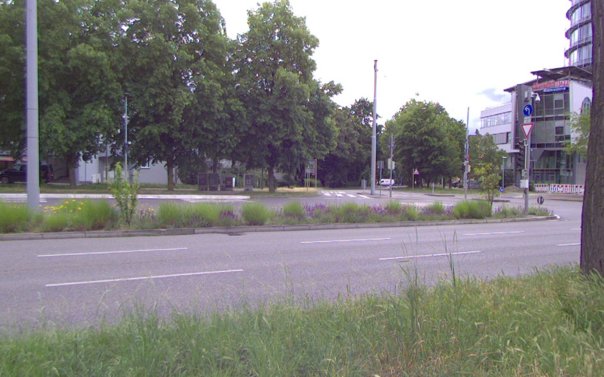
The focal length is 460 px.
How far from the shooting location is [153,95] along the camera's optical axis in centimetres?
2992

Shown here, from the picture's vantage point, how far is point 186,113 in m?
31.1

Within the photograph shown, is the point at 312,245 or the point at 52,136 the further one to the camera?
the point at 52,136

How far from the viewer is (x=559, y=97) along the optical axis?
6402 centimetres

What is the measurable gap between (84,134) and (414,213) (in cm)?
2124

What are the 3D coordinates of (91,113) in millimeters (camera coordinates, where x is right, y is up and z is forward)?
(-12800, 4393, 27729)

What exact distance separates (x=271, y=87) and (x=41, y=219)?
813 inches

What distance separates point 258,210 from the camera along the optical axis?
601 inches

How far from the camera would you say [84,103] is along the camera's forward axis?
28.6m

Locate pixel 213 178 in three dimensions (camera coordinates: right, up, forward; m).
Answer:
(-7.77, 0.85, 40.25)

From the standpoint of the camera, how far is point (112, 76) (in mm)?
28809

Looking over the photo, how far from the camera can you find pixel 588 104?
17.9 feet

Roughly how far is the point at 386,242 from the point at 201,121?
867 inches

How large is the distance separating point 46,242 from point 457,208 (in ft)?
53.3

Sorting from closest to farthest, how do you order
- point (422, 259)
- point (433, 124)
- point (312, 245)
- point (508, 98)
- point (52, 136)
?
point (422, 259) < point (312, 245) < point (52, 136) < point (433, 124) < point (508, 98)

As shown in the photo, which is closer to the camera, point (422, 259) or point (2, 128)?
point (422, 259)

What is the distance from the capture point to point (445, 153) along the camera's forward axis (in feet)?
195

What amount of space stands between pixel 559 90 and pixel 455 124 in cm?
1469

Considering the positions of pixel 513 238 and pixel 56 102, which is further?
pixel 56 102

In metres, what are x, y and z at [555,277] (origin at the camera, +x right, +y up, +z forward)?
(3.14, -1.06, 5.80)

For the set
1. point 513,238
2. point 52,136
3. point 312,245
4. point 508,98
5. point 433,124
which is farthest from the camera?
point 508,98

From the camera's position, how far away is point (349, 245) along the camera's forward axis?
429 inches

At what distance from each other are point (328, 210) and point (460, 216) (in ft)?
21.1
